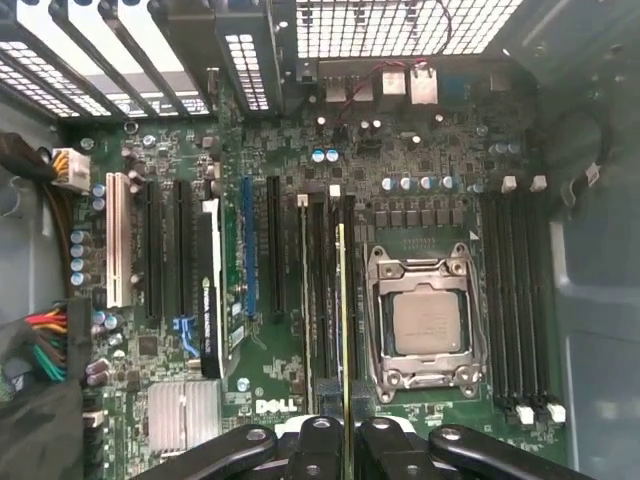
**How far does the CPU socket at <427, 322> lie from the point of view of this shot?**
Roughly 260 mm from the viewpoint.

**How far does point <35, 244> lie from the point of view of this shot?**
Roughly 239 mm from the viewpoint.

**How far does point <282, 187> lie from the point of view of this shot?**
Roughly 271 mm from the viewpoint.

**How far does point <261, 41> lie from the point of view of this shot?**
Roughly 184 mm from the viewpoint.

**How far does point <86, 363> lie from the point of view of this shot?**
Roughly 252 mm from the viewpoint.

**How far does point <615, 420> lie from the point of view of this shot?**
Roughly 223 mm from the viewpoint.

